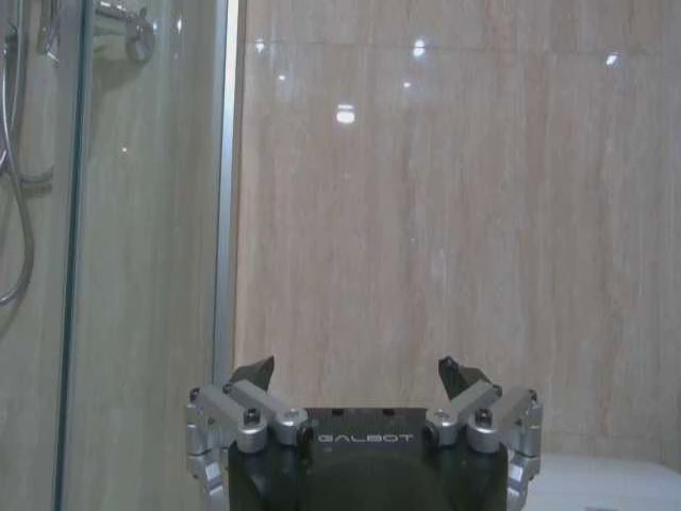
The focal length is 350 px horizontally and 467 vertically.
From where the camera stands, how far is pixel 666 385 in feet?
2.22

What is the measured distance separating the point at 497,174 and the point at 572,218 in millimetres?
169

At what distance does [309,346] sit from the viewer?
0.72 metres

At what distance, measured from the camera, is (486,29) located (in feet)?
2.46

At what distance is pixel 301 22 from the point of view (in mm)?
768

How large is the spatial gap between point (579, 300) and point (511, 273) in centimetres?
14.3

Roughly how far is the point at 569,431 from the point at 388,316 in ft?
1.30

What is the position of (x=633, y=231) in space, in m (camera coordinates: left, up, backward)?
(-0.601, 0.054, -0.702)

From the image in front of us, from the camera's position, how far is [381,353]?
70.9 cm

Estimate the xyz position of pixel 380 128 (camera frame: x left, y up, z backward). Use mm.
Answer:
(-80, 224, -747)

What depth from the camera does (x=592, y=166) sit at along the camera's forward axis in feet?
2.35

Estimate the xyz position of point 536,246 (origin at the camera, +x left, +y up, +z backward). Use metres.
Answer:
(-0.402, 0.030, -0.710)

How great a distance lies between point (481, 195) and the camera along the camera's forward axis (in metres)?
0.72

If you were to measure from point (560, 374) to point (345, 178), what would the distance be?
53.3cm

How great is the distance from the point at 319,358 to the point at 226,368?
18.4 centimetres

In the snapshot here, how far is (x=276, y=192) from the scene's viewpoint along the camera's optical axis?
74.7 centimetres

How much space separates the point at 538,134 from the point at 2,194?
103.1 centimetres

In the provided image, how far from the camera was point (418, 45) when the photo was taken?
0.76m
